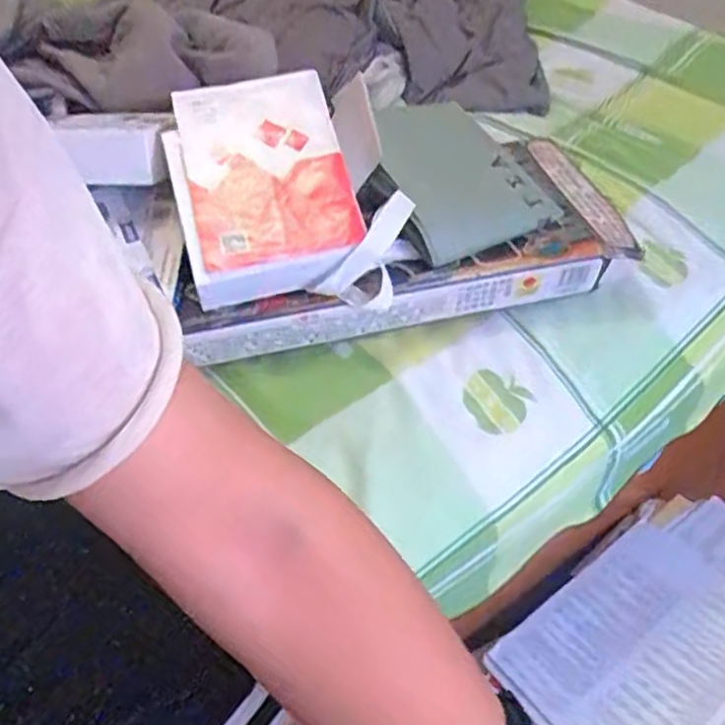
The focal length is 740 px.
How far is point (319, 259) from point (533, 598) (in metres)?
0.540

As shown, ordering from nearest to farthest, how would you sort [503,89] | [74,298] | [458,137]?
[74,298]
[458,137]
[503,89]

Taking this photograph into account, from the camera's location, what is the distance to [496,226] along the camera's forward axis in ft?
2.543

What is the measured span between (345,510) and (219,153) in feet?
1.502

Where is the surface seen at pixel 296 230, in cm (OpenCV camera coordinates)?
(-5.7, -11.5, 64.9)

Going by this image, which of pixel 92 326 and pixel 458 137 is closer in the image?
pixel 92 326

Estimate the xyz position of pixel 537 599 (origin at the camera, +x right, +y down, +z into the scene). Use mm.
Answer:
(217, 294, 921)

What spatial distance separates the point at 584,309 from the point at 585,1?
64.7cm

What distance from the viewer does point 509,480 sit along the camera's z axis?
2.072ft

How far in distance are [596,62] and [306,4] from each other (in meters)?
0.433

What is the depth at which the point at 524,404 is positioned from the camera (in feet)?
2.252

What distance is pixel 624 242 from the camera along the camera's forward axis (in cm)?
74.4

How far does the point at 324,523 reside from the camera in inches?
12.47

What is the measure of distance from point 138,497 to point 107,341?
0.066 m

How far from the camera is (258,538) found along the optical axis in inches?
11.87

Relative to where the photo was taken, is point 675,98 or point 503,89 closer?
point 675,98

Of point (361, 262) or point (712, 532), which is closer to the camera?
point (361, 262)

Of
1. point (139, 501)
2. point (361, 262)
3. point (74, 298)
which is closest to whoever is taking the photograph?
point (74, 298)

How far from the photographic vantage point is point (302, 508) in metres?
0.312

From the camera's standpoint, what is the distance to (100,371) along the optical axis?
25.5 cm

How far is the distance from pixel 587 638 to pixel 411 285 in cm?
47.0

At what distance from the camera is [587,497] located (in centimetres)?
72.9

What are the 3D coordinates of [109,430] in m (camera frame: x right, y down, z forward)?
(-0.089, 0.024, 0.262)
